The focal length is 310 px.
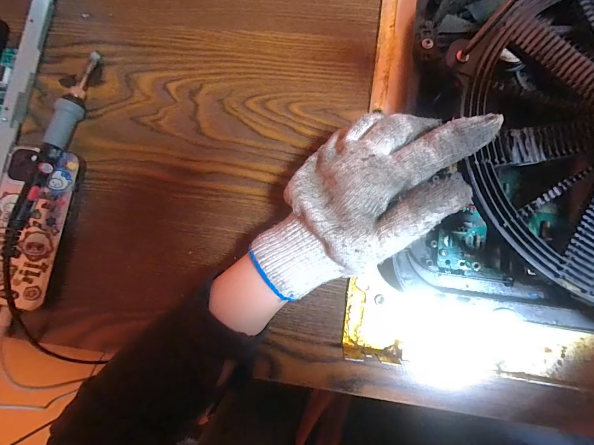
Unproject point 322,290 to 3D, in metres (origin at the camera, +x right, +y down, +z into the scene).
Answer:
(0.022, 0.058, 0.268)

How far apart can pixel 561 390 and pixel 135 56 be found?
467 mm

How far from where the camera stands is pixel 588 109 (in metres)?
0.200

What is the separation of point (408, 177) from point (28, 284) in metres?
0.316

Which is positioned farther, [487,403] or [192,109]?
[192,109]

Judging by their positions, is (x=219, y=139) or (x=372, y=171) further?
(x=219, y=139)

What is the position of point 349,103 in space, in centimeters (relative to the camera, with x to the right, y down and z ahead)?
(4.9, -11.0, 28.6)

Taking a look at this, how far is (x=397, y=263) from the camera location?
240 mm

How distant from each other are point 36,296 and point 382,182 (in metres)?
0.296

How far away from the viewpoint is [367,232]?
192 millimetres

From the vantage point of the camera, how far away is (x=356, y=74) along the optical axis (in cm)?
28.8

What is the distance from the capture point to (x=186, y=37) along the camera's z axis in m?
0.305

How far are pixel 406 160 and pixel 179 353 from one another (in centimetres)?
32.0

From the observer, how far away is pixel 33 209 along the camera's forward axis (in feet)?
0.861

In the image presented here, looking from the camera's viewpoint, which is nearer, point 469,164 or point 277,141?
point 469,164

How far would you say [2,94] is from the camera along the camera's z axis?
0.956ft

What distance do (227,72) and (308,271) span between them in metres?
0.210

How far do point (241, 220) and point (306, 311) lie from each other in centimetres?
9.8

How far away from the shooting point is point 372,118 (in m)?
0.217

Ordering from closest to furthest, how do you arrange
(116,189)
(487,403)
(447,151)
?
(447,151), (487,403), (116,189)

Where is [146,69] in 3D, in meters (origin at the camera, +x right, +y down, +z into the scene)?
(-0.146, -0.149, 0.301)

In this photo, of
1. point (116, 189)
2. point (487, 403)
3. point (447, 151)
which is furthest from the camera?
point (116, 189)

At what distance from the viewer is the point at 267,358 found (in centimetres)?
26.1
